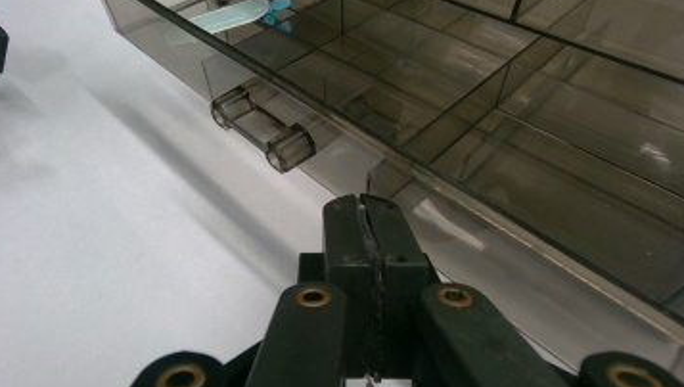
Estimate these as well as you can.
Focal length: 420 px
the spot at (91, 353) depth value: 0.13m
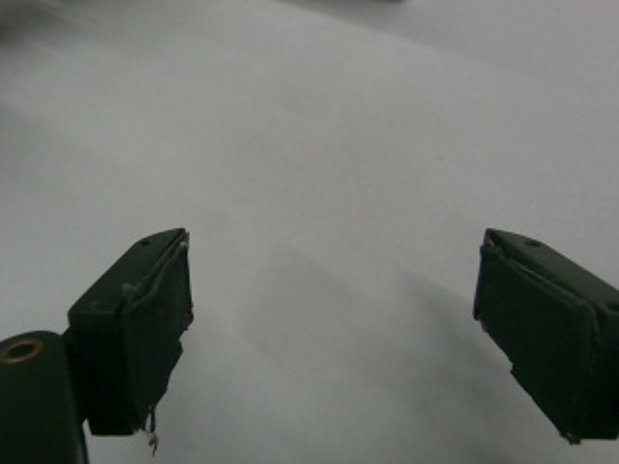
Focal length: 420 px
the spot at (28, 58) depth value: 0.18m
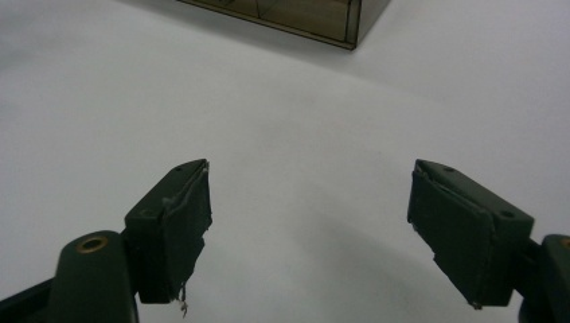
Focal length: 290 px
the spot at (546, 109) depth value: 0.16m
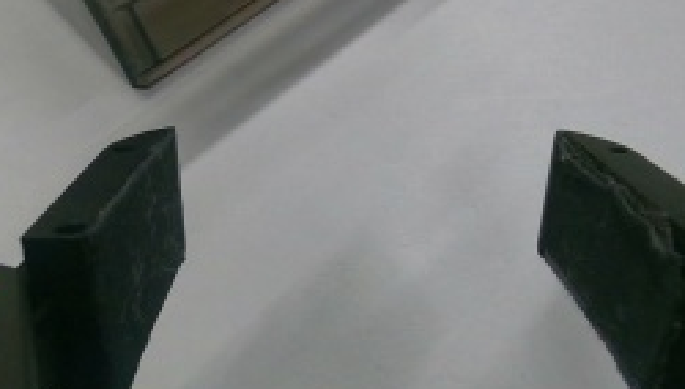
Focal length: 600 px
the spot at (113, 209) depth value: 0.08m
